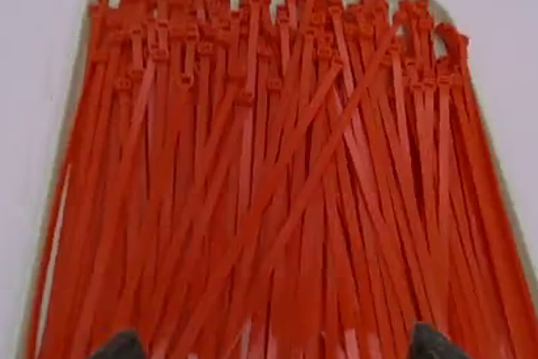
The gripper's remaining advance to be level with the tray at x=51, y=182 is 17 centimeters.
The left-right offset of the tray at x=51, y=182 with respect to the end effector is 12 centimeters to the left.
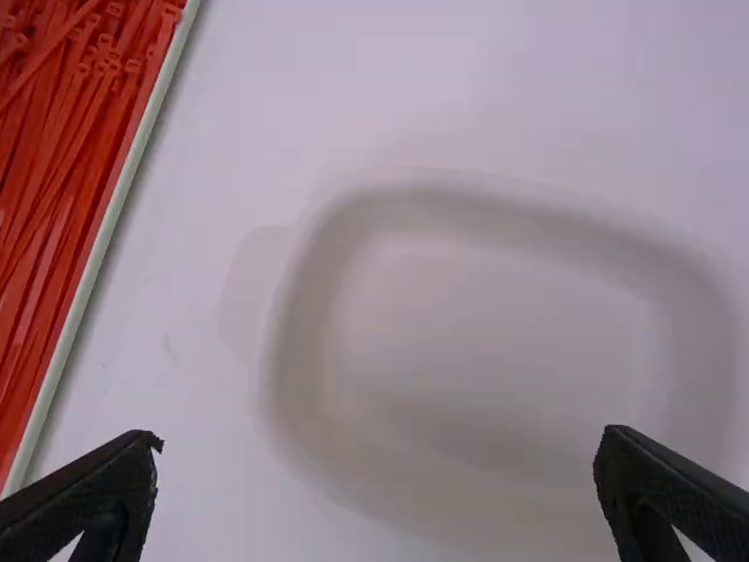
The gripper's remaining advance to be level with the small white dish at x=493, y=341 is 12 centimeters.
The left-right offset of the small white dish at x=493, y=341 with respect to the end effector is 6 centimeters to the right.
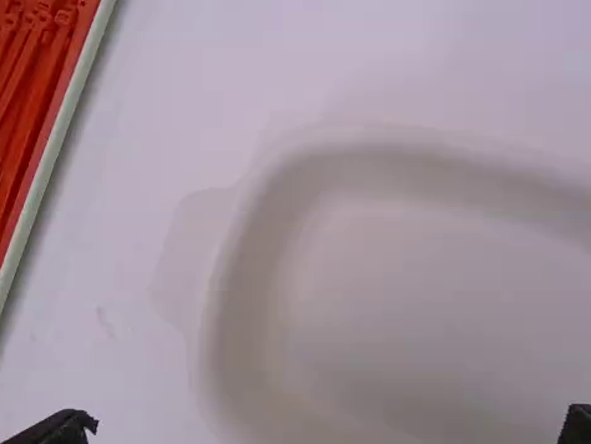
The gripper's remaining advance to be level with the white dish at x=448, y=302 is 12 centimeters.
The left-right offset of the white dish at x=448, y=302 with respect to the end effector is 5 centimeters to the right.
